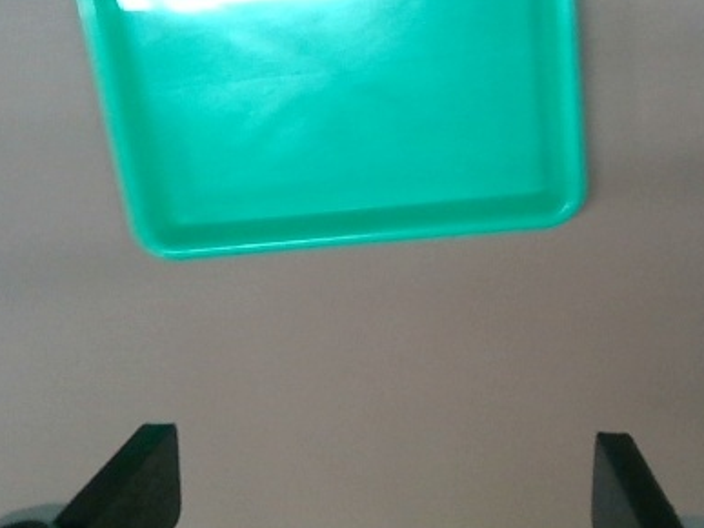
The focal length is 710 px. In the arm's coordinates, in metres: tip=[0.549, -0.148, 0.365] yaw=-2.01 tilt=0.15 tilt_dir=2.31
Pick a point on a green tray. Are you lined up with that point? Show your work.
Green tray: pixel (335, 57)
Spot straight below the gripper: (446, 175)
Gap right in the picture ≈ -0.077 m
Gap up in the picture ≈ 0.087 m
Picture right, in the arm's axes = (cos(yaw), sin(yaw)) = (cos(-2.01), sin(-2.01)) = (-0.425, -0.905)
Picture up, in the arm's axes = (-sin(yaw), cos(yaw)) = (0.905, -0.425)
Move = gap right * picture right + gap up * picture up = -0.077 * (-0.425, -0.905) + 0.087 * (0.905, -0.425) = (0.111, 0.033) m
New position = tip + move = (0.549, -0.148) + (0.111, 0.033) = (0.660, -0.115) m
Length of the move = sqrt(0.111^2 + 0.033^2) = 0.116 m
Lined up (within 0.02 m)? 0.116 >= 0.02, so no
